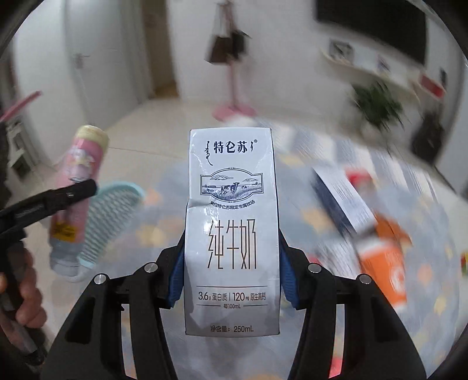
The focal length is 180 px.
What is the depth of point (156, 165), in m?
1.04
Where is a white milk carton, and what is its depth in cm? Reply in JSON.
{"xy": [231, 276], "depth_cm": 9.1}
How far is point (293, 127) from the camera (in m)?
0.49
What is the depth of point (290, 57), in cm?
113.9
